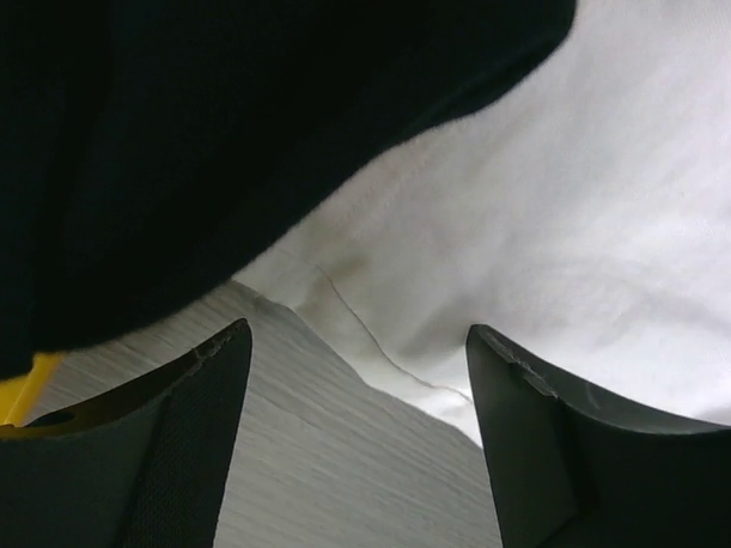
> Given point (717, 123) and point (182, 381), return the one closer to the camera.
point (182, 381)
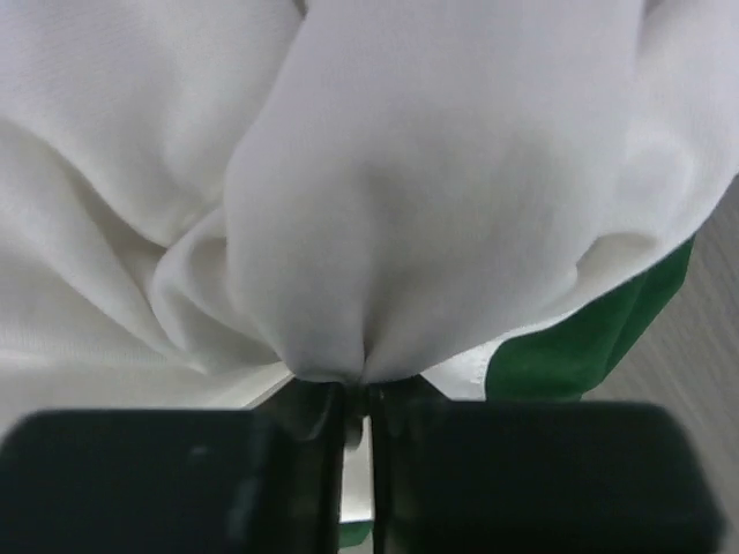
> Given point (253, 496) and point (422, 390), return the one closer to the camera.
point (253, 496)
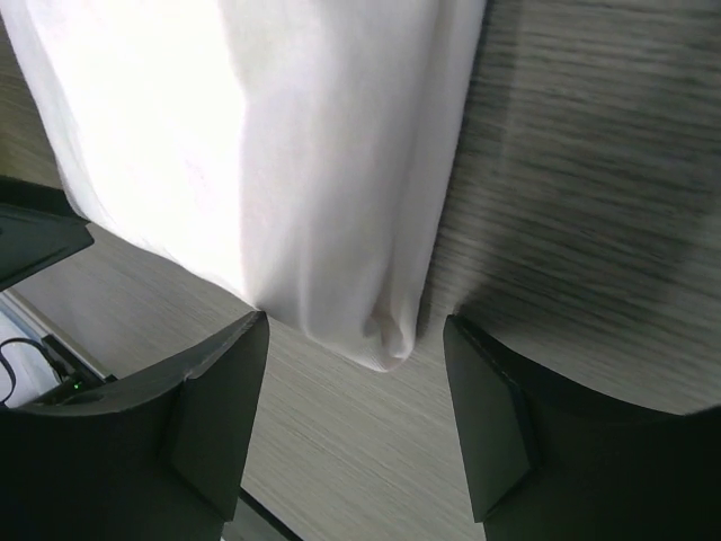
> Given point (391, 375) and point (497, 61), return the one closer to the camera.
point (497, 61)
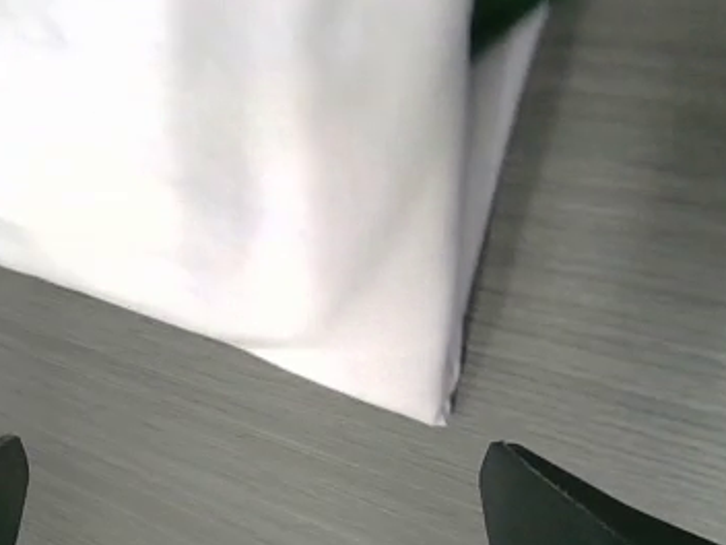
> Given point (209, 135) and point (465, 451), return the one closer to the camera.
point (209, 135)
